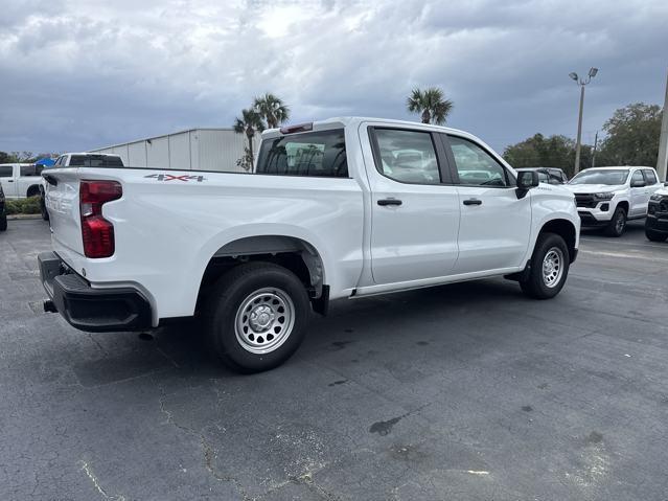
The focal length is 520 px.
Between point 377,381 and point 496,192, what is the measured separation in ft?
8.67

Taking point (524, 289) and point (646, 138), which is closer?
point (524, 289)

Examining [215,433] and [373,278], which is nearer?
[215,433]

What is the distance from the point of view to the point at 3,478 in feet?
8.84

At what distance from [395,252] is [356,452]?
2.09 m

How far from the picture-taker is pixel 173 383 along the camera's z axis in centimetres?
391

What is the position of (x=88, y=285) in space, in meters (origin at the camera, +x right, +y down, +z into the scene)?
(-1.64, 0.23, 3.48)

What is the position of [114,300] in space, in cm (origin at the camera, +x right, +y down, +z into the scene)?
(-141, 32, 336)

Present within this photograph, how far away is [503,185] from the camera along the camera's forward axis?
5693 mm

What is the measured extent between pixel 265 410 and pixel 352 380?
80 cm

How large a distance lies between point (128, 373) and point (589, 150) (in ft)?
220

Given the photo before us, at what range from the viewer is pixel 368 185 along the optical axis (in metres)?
4.43

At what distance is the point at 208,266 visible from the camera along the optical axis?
397 centimetres

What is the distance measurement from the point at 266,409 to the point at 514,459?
1.58 m

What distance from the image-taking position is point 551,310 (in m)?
6.08

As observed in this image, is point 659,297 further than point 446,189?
Yes

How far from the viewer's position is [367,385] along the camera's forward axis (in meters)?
3.89

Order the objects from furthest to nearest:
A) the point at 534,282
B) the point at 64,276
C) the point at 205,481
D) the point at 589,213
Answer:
the point at 589,213
the point at 534,282
the point at 64,276
the point at 205,481

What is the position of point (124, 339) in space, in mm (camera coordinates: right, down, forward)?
(-1953, 830, 4873)

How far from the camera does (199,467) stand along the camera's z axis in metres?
2.83

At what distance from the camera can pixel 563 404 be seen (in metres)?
3.60

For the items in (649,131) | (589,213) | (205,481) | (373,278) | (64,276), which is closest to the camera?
(205,481)

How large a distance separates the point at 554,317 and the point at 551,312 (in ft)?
0.76
